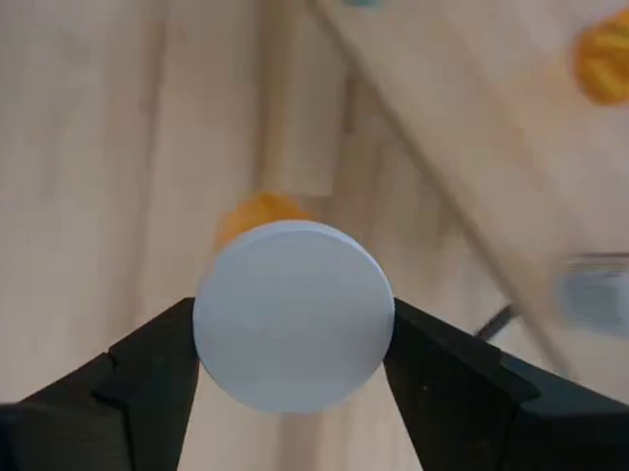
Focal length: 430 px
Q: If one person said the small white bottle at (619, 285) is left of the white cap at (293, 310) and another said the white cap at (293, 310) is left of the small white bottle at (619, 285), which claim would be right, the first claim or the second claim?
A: the second claim
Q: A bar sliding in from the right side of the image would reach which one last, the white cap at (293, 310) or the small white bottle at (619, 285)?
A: the white cap
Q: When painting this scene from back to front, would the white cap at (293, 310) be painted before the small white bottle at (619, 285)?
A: no
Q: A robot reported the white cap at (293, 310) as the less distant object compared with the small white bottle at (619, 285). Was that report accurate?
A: yes
